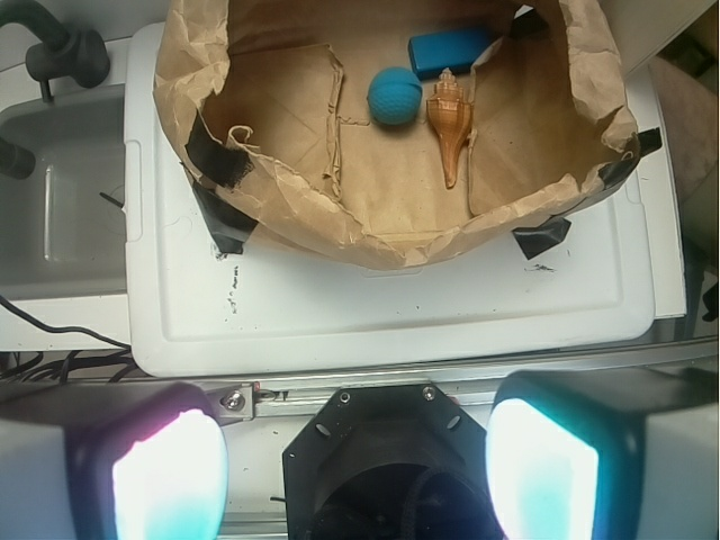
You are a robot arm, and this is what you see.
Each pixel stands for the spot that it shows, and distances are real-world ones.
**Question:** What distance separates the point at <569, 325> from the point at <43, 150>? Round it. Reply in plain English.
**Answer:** roughly 51 centimeters

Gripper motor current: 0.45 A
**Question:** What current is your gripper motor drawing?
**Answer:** My gripper motor is drawing 0.45 A.

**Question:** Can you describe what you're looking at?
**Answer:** I see an open brown paper bag holding a few small items, including a blue ball, on a white plastic surface beside a grey sink, with my gripper's fingers in front.

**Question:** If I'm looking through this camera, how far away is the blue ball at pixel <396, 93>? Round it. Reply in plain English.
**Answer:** Depth: 26 centimeters.

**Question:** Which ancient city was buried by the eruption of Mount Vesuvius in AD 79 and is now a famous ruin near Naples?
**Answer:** That city was Pompeii.

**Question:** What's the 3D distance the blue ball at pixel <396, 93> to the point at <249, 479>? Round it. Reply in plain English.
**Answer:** approx 31 centimeters

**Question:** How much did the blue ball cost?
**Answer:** I can't tell from the photo.

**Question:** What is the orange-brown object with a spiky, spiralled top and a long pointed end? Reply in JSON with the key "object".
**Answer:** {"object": "seashell"}

